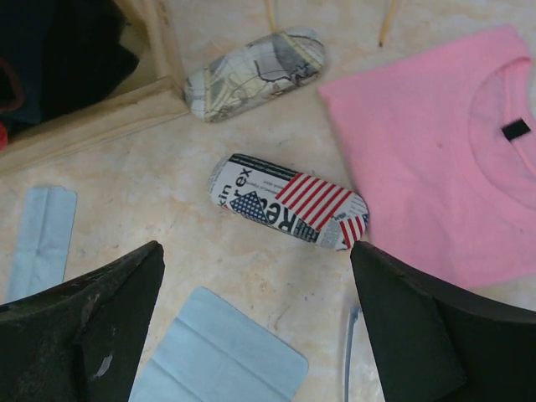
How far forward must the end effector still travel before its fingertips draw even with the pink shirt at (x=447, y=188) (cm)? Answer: 12.2 centimeters
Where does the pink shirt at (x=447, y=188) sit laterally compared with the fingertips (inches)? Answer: right 6.7 inches
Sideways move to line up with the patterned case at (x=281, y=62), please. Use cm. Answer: right 1.9 centimeters
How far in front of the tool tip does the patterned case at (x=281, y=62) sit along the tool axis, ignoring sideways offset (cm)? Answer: 25.1 centimeters
